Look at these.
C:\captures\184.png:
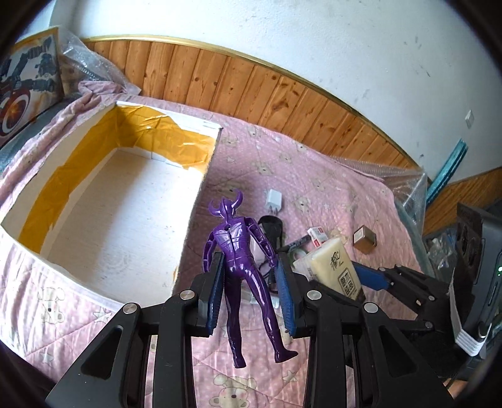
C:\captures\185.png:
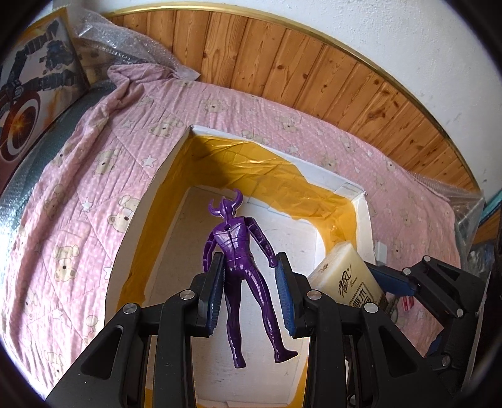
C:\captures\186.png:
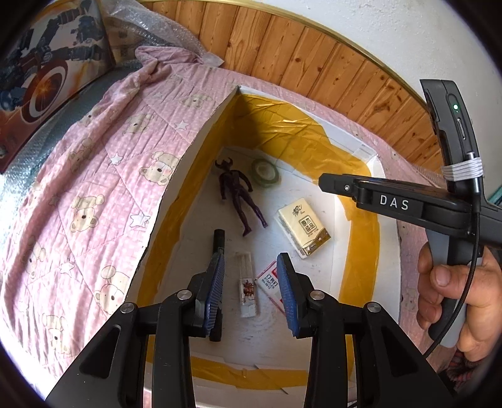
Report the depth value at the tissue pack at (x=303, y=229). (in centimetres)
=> 24.8cm
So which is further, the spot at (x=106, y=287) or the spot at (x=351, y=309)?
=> the spot at (x=106, y=287)
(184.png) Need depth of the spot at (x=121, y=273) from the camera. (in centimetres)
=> 21.5cm
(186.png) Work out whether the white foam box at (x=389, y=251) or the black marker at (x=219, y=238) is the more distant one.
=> the black marker
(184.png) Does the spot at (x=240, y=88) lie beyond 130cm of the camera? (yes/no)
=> no
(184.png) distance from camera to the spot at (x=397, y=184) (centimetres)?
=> 77.8cm
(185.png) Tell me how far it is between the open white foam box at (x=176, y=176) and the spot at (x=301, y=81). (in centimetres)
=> 41.0cm
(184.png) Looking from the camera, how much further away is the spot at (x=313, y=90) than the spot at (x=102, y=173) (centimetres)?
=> 24.9cm
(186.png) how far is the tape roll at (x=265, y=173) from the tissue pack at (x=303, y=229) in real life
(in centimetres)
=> 10.9cm
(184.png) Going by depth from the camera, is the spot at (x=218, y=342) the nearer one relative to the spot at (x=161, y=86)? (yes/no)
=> yes
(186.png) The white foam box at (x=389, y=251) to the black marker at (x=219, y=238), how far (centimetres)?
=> 19.9cm
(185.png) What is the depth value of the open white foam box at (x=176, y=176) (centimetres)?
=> 20.0cm
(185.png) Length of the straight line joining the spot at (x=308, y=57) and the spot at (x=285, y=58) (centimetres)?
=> 5.4cm
